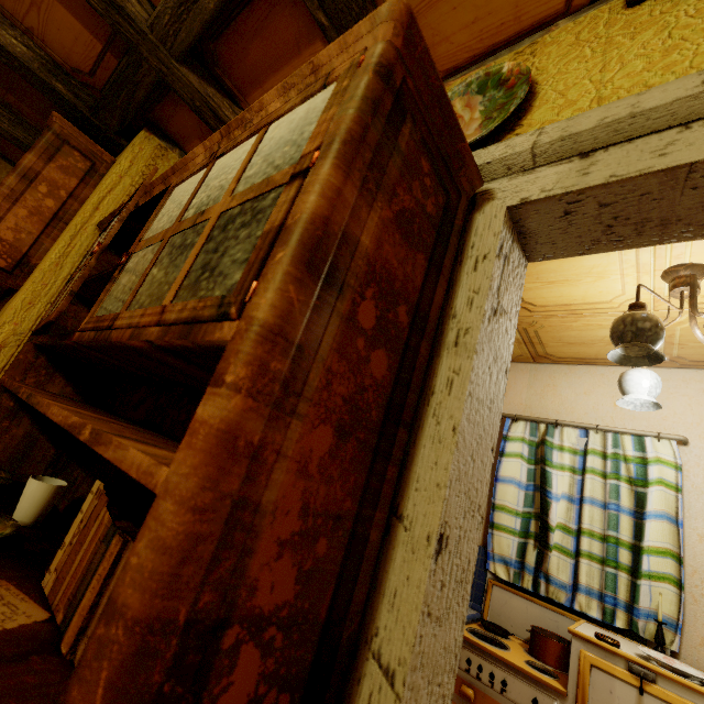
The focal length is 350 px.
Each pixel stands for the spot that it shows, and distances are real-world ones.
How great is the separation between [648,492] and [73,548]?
10.2 feet

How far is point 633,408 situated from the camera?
206 cm

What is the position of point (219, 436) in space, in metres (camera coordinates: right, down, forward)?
(-0.15, 0.10, 0.41)

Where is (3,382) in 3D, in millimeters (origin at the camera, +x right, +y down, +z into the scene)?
(-1426, 124, 1441)

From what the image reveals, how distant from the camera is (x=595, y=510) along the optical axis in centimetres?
252

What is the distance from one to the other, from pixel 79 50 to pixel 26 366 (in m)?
1.60

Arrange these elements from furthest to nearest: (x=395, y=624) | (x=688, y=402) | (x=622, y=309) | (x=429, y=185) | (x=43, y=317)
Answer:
(x=688, y=402) → (x=622, y=309) → (x=43, y=317) → (x=429, y=185) → (x=395, y=624)

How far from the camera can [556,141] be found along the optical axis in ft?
2.66

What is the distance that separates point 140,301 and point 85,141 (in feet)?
6.29

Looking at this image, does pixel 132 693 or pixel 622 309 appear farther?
pixel 622 309

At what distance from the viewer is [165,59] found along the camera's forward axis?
1.53 meters

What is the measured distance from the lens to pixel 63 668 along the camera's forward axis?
2.03ft

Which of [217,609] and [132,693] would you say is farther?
[217,609]

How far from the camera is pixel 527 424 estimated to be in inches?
120

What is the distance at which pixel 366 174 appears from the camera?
1.95 feet

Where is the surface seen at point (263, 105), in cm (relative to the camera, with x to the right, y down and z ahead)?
(-22, -62, 89)

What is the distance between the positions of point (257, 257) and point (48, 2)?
7.15 feet

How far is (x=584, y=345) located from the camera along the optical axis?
110 inches

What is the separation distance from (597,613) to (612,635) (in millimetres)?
129

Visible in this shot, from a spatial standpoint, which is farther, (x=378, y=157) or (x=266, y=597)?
(x=378, y=157)

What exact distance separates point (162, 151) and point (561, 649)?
3.83 meters

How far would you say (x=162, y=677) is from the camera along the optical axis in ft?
1.18

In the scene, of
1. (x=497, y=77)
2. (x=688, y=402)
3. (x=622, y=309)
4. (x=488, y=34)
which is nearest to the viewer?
(x=497, y=77)
